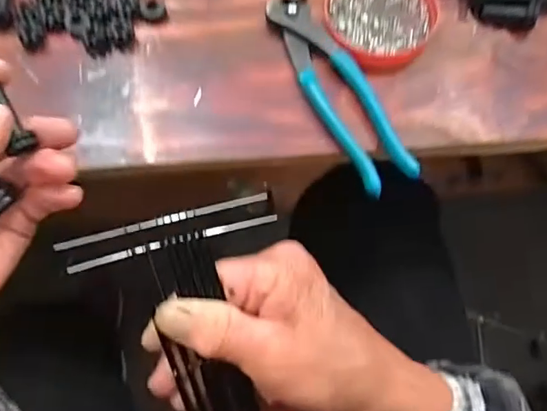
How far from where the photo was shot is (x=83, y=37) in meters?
0.36

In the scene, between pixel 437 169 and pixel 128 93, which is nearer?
pixel 128 93

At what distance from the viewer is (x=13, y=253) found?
276 mm

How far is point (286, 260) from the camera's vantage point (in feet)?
0.79

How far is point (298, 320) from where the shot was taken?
229 mm

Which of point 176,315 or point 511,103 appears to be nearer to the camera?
point 176,315

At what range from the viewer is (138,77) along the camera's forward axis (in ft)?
1.19

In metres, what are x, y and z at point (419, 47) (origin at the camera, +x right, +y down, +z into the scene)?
(0.106, -0.114, 0.367)

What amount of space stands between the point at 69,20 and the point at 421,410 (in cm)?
34.5

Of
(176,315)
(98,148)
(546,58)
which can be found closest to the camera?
(176,315)

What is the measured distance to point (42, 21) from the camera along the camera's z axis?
0.37m

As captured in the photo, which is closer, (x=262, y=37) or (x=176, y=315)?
(x=176, y=315)

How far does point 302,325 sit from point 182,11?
264 mm

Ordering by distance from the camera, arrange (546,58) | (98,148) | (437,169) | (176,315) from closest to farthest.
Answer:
(176,315), (98,148), (546,58), (437,169)

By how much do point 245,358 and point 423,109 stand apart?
219mm

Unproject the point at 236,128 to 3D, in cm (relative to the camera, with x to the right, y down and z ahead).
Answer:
(-2.6, -5.4, 35.7)

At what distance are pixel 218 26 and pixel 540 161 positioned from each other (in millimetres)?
1072

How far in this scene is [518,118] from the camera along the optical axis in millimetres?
356

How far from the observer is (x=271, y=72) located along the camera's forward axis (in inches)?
14.42

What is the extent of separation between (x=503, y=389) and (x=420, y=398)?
0.05m

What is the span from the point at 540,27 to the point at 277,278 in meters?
0.30

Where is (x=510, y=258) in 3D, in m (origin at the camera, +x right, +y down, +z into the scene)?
(0.619, 0.138, 1.331)

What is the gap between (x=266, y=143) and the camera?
1.155 feet
